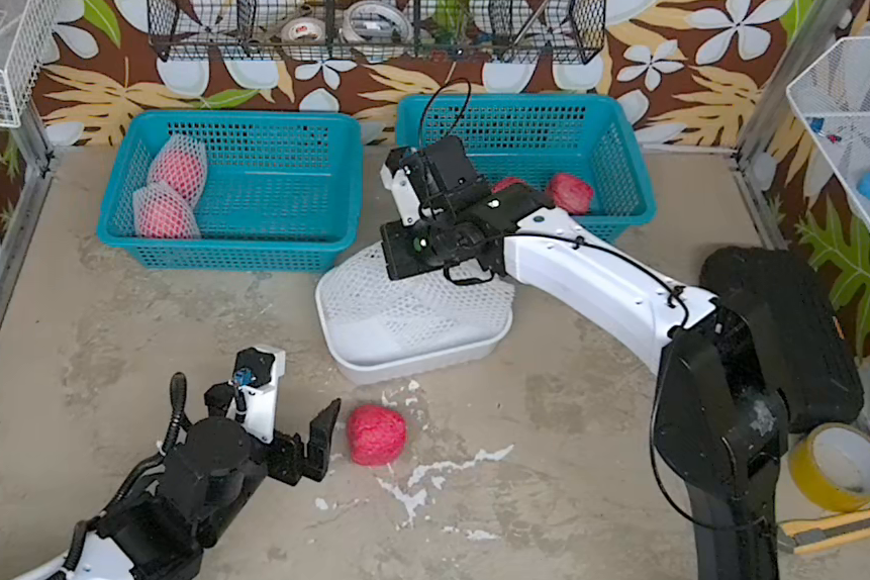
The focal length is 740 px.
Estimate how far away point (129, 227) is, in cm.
105.6
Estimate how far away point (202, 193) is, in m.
1.149
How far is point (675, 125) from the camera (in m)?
1.236
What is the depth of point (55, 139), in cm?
125.9
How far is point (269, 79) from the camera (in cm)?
116.0
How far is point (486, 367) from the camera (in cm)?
97.8
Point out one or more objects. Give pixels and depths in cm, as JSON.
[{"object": "silver object in wire basket", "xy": [377, 23], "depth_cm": 98.7}, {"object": "tape roll in wire basket", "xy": [297, 30], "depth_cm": 98.0}]
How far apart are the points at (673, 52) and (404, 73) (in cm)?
40.7
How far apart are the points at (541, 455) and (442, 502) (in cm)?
14.0
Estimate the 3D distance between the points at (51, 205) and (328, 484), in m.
0.633
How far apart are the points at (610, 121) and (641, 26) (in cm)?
15.0
